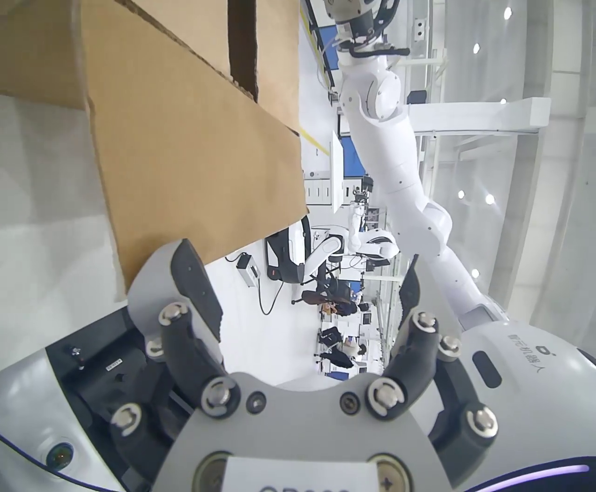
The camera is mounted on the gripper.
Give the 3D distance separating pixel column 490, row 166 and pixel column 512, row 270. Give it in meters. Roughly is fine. 2.5
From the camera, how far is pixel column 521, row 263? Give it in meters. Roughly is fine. 4.6
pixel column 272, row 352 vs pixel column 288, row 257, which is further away pixel column 272, row 352
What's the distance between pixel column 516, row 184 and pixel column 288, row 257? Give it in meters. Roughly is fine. 5.5
